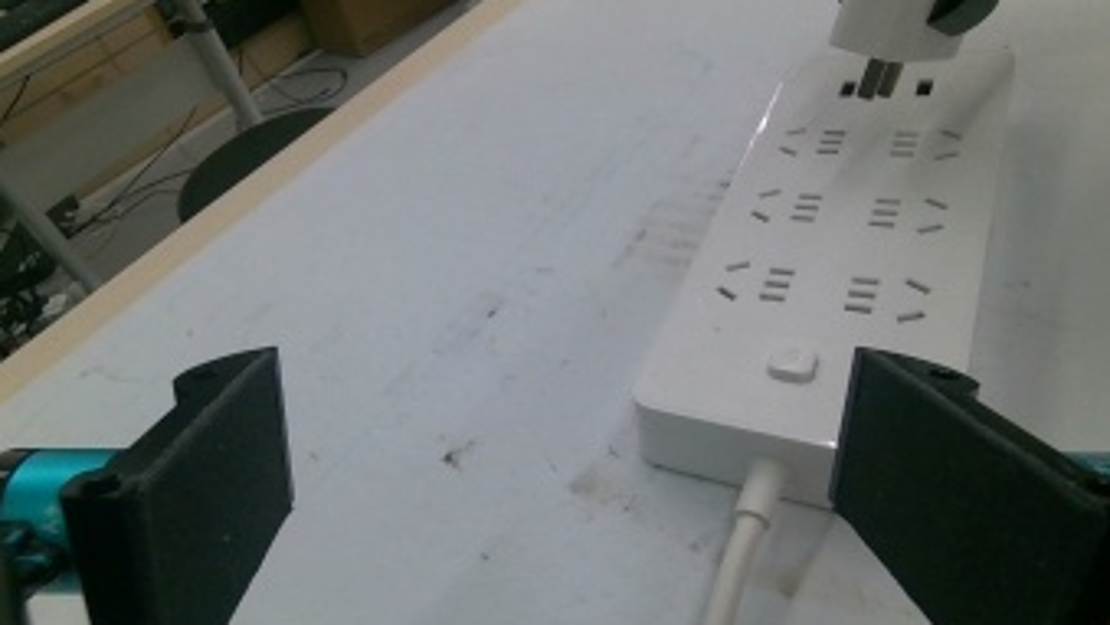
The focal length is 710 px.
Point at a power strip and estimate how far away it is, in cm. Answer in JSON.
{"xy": [836, 266], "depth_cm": 23.0}
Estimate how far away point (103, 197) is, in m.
2.252
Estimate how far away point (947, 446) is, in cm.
8.2
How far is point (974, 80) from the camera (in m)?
0.278
